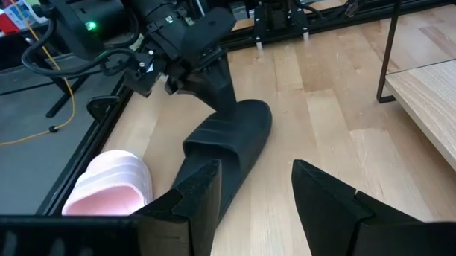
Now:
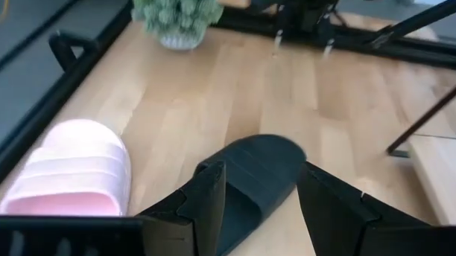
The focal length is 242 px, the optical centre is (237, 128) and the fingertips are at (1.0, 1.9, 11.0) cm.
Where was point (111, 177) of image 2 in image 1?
[132, 177]
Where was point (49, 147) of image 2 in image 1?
[90, 170]
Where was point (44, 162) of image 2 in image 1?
[87, 179]
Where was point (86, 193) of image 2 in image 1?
[117, 193]
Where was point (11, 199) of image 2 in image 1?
[68, 203]
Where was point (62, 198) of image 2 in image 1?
[100, 196]
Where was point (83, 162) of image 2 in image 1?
[111, 172]
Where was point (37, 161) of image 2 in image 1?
[83, 180]
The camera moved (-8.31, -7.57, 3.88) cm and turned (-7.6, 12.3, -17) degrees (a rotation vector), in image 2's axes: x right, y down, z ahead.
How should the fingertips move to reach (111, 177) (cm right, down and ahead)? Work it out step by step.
Match in image 1: (132, 177)
Lens distortion: small
Without the rotation = (132, 177) rotated by (7.6, -12.3, 17) degrees = (58, 104)
Disparity in y = 104 - 177 = -73 px
Pixels from centre = 104 - 128 = -24 px
Depth = (focal length × move down - pixels from centre × move ahead) / disparity = (242 × (-7.57) - (-24) × 3.88) / (-73) = (-1831.94 - (-93.12)) / (-73) = -1738.82 / (-73) = 23.8 cm
Right of the camera = (x - centre x) × depth / focal length = (111 - 237) × 23.8 / 242 = -12.4 cm
Down from the camera = (y - centre y) × depth / focal length = (177 - 128) × 23.8 / 242 = 4.8 cm
Offset = (right, down, depth) - fingertips = (-12.4, 4.8, 23.8) - (1.0, 1.9, 11.0) = (-13.4, 2.9, 12.8) cm
Between the fingers? no
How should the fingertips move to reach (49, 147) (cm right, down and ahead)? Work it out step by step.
Match in image 1: (90, 170)
Lens distortion: small
Without the rotation = (90, 170) rotated by (7.6, -12.3, 17) degrees = (6, 81)
Disparity in y = 81 - 147 = -66 px
Pixels from centre = 81 - 128 = -47 px
Depth = (focal length × move down - pixels from centre × move ahead) / disparity = (242 × (-7.57) - (-47) × 3.88) / (-66) = (-1831.94 - (-182.36)) / (-66) = -1649.58 / (-66) = 25.0 cm
Right of the camera ≈ -19.6 cm
Down from the camera ≈ 2.0 cm
Offset = (right, down, depth) - fingertips = (-19.6, 2.0, 25.0) - (1.0, 1.9, 11.0) = (-20.6, 0.1, 14.0) cm
Between the fingers? no
